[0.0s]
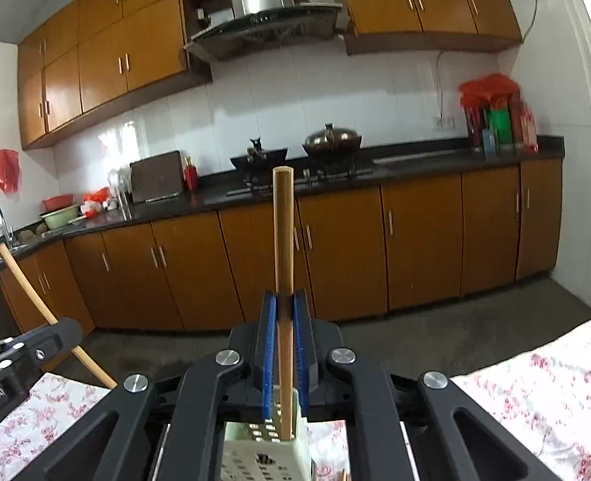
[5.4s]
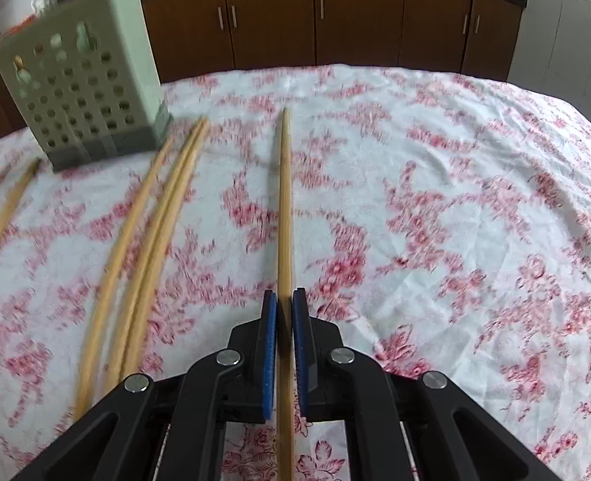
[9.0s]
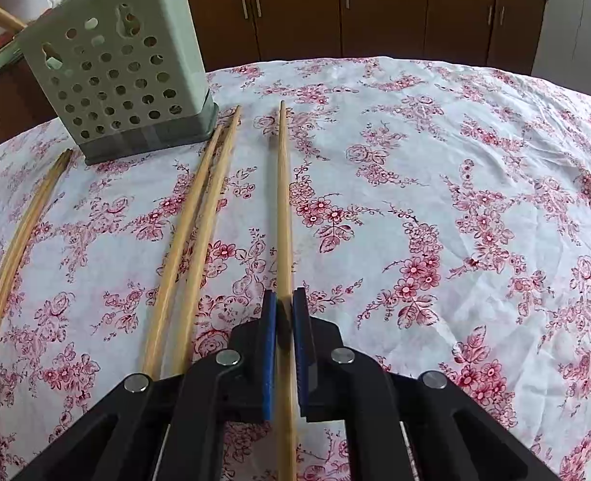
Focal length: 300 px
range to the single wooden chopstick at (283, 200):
17cm
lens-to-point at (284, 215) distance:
16cm
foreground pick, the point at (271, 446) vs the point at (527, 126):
The point at (271, 446)
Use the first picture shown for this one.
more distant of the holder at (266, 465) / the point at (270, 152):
The point at (270, 152)
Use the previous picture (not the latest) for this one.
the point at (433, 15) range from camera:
102cm
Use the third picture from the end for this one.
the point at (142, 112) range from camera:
182cm
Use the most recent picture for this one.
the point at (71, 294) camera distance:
14cm
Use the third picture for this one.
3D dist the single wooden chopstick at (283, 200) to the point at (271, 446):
13cm
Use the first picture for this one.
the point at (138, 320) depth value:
166cm
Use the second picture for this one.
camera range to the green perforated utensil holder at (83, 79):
16cm
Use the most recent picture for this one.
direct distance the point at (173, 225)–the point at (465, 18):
160cm
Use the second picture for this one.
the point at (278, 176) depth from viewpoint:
20cm
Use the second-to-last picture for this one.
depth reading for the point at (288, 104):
26cm
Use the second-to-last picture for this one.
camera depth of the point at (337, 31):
111cm
